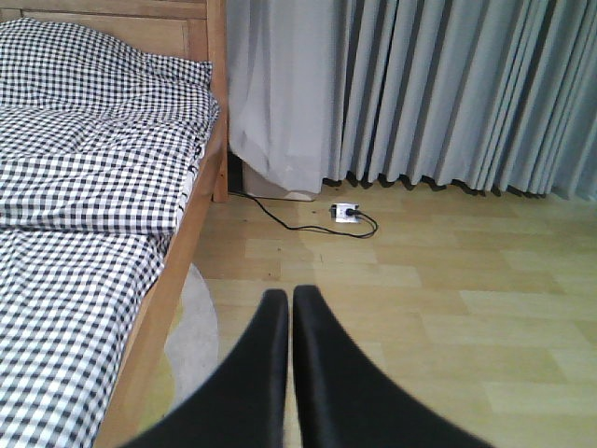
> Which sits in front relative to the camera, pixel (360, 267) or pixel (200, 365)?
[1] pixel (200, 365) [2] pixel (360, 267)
1
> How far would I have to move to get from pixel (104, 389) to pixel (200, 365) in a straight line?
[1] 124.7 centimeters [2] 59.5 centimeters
2
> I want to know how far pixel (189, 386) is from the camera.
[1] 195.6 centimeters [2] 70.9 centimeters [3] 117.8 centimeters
3
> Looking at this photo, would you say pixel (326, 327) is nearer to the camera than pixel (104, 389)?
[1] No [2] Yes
2
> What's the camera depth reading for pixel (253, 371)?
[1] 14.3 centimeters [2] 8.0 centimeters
2
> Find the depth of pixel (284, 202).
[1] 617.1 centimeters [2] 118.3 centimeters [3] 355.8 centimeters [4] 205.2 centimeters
4
